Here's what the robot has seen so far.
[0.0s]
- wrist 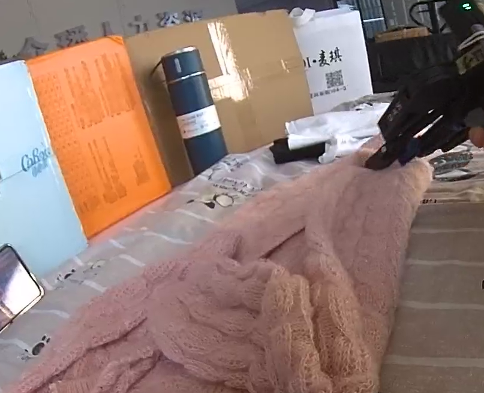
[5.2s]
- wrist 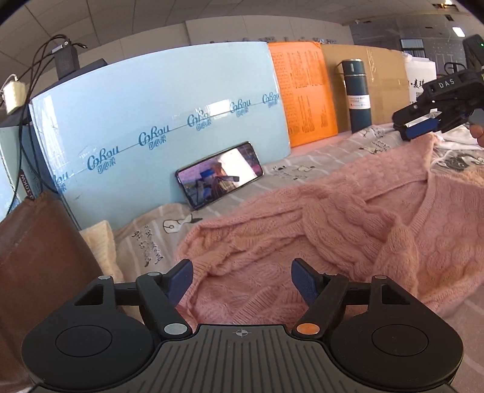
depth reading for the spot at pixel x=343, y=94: 56 cm
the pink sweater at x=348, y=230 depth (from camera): 20 cm
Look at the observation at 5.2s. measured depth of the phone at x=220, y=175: 39 cm
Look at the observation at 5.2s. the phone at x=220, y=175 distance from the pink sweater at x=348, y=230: 25 cm
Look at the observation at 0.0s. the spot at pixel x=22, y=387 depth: 22 cm
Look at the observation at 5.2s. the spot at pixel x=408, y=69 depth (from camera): 61 cm
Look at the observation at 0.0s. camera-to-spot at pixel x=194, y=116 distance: 72 cm
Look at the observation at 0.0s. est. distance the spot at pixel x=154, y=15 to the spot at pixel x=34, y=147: 544 cm
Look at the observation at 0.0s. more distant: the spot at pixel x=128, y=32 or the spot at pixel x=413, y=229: the spot at pixel x=128, y=32
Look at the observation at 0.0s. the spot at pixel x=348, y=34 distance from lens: 105 cm
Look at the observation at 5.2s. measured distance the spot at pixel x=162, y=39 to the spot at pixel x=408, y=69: 396 cm
